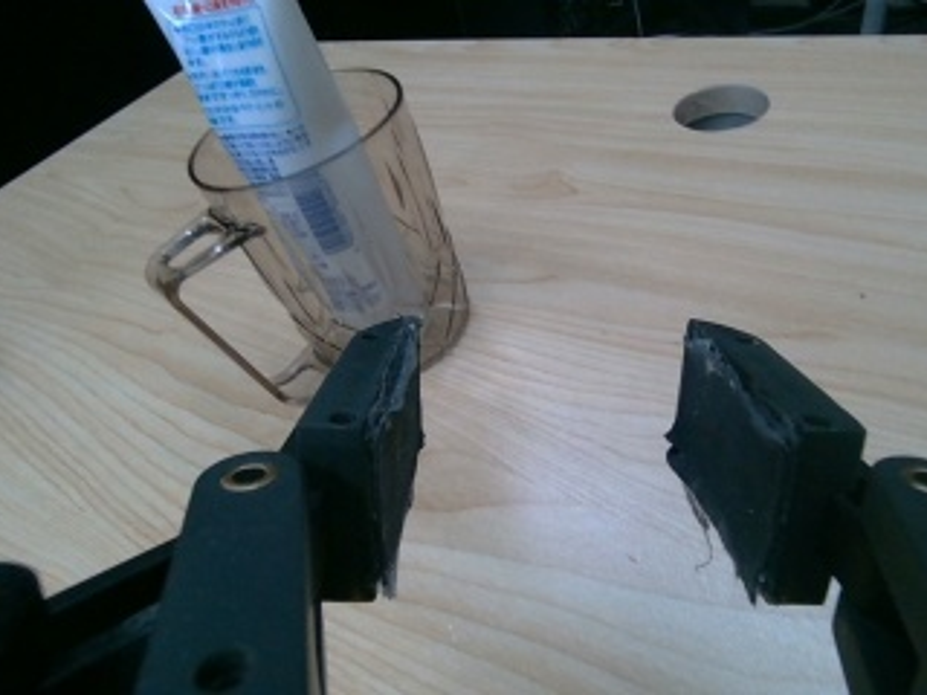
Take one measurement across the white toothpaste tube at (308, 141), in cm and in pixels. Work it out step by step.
Actual size ~ 3.9 cm
Edges: (246, 175), (350, 119)
Size in the image = sqrt((350 - 246)**2 + (175 - 119)**2) = 118 px
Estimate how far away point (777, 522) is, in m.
0.075
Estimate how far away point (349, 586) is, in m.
0.078
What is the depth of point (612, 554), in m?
0.190
